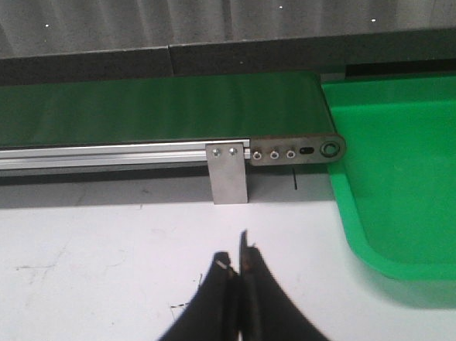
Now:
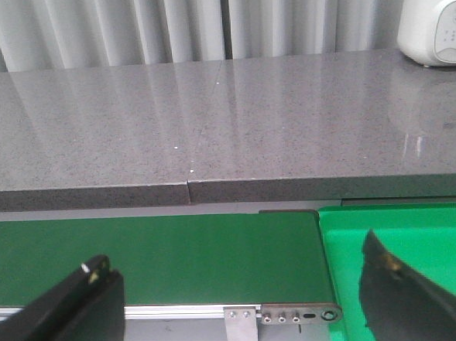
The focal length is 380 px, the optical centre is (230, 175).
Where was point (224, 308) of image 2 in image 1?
[206, 145]
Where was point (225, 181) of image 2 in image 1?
[212, 44]
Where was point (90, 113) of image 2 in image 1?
[66, 8]
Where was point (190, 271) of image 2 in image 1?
[168, 117]
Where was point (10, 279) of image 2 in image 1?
out of view
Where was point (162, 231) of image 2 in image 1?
[138, 90]
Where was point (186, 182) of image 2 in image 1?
[167, 47]
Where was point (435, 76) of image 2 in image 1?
out of view
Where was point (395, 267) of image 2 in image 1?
on the gripper
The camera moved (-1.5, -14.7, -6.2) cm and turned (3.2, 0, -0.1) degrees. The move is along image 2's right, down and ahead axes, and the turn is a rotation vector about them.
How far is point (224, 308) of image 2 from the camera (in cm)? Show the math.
Match in image 1: (206, 145)
Lens distortion: small
With the camera's turn undone = (206, 145) rotated by (-3.2, 0, 0.1) degrees = (206, 166)
Disparity in y = 166 - 308 = -142 px
Pixels from centre = 166 - 175 = -9 px
Depth = (focal length × move down - pixels from centre × move ahead) / disparity = (380 × (-14.7) - (-9) × (-6.2)) / (-142) = (-5586 - 55.8) / (-142) = -5641.8 / (-142) = 39.7 cm
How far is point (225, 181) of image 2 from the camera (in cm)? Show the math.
Match in image 1: (212, 44)
Lens distortion: small
With the camera's turn undone = (212, 44) rotated by (-3.2, 0, 0.1) degrees = (213, 67)
Disparity in y = 67 - 181 = -114 px
Pixels from centre = 67 - 175 = -108 px
Depth = (focal length × move down - pixels from centre × move ahead) / disparity = (380 × (-14.7) - (-108) × (-6.2)) / (-114) = (-5586 - 669.6) / (-114) = -6255.6 / (-114) = 54.9 cm
